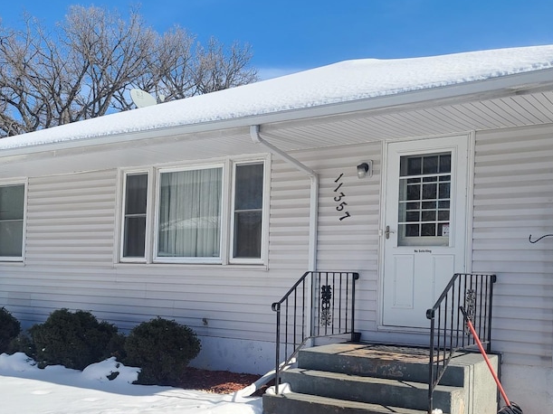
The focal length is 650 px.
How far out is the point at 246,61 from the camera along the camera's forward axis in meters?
28.9

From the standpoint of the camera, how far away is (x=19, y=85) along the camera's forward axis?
1048 inches

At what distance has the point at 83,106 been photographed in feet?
89.3

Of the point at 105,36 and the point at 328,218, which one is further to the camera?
the point at 105,36

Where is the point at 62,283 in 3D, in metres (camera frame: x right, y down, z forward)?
(-3.18, 1.14, 9.59)

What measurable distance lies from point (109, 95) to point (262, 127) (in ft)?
71.7

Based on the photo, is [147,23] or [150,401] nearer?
[150,401]

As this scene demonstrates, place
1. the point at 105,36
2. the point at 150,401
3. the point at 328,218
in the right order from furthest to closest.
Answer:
the point at 105,36
the point at 328,218
the point at 150,401

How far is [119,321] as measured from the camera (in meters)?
8.94

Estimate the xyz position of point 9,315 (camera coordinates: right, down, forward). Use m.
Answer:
(-3.88, 1.58, 9.29)

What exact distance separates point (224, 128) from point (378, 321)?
8.62 feet

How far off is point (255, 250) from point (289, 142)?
56.9 inches

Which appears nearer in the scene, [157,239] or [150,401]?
[150,401]

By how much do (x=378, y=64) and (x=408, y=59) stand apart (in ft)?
1.30

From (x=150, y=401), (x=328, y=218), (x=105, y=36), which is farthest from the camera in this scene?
(x=105, y=36)

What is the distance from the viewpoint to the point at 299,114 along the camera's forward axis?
21.3ft

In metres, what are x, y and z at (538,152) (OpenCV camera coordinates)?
(2.48, -0.51, 6.34)

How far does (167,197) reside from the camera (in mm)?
8875

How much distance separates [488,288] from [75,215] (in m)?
6.00

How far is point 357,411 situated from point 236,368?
2.86 m

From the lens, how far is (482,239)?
650 cm

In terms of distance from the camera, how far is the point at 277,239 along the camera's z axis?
7.79 meters

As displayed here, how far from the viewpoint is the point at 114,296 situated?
9067 mm
